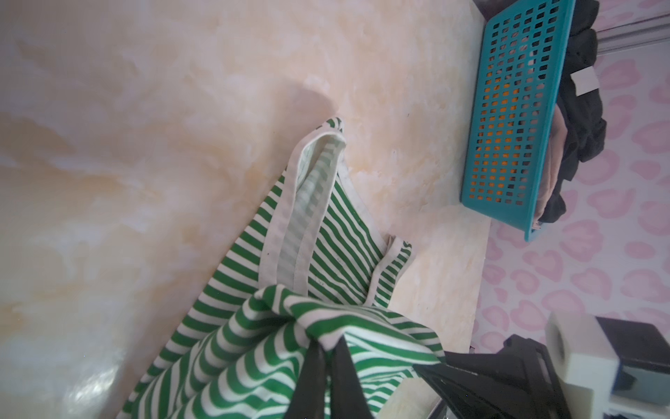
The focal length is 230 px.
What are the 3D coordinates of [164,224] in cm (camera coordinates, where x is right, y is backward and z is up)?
(-8.8, -12.6, -0.8)

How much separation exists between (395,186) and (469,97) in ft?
0.75

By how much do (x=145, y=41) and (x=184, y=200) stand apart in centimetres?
7.3

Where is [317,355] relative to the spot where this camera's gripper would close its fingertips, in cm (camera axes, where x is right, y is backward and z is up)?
(-0.3, 1.7, 0.5)

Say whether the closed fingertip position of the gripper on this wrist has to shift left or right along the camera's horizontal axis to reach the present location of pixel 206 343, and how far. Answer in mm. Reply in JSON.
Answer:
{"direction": "left", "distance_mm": 64}

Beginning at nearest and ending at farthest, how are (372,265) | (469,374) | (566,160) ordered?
1. (469,374)
2. (372,265)
3. (566,160)

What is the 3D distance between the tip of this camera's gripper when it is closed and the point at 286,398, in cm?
7.9

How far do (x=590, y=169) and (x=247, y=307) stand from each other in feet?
2.37

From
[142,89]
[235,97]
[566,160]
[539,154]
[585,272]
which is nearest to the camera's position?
[142,89]

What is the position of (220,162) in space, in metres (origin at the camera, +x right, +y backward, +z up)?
(-0.064, -0.140, 0.026)

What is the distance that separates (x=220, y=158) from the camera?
0.14 metres

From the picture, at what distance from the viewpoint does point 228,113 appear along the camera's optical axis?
0.455 ft

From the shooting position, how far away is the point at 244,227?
15.6cm

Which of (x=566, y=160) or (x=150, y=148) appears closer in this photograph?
(x=150, y=148)

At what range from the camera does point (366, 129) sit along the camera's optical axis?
22.0 centimetres

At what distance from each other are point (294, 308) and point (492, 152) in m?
0.39

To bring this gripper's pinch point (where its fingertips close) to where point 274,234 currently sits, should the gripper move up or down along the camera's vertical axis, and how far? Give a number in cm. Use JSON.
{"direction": "up", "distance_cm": 3.4}

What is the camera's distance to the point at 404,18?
0.23m

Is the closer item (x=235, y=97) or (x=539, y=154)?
(x=235, y=97)

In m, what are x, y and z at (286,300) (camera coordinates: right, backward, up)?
(-0.018, -0.102, -0.037)

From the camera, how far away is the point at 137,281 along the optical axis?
0.12m

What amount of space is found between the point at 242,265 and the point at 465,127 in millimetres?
387

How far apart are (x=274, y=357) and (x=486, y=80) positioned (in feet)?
1.46

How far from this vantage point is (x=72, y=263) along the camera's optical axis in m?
0.10

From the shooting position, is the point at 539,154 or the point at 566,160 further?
the point at 566,160

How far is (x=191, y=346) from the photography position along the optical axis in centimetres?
13.8

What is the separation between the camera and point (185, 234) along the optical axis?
0.439 ft
